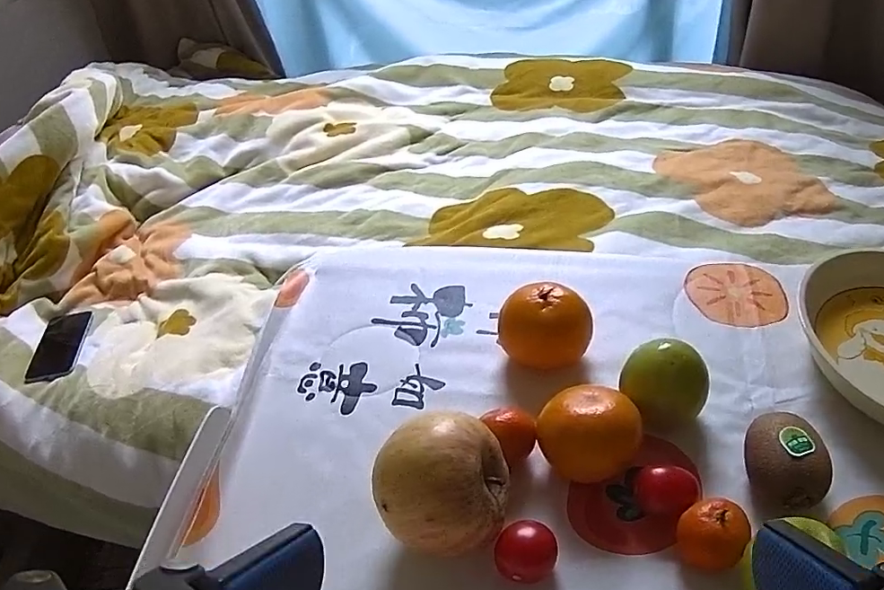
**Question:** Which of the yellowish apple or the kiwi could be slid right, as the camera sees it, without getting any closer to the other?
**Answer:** the kiwi

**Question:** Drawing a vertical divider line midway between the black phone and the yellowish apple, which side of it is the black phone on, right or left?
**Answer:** left

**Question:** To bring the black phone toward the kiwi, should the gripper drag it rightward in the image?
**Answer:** yes

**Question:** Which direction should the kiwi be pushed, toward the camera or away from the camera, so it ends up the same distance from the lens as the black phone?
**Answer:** away from the camera

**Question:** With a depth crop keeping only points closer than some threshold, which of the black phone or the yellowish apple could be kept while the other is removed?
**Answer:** the yellowish apple

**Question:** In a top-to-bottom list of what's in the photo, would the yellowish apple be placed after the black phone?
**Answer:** yes

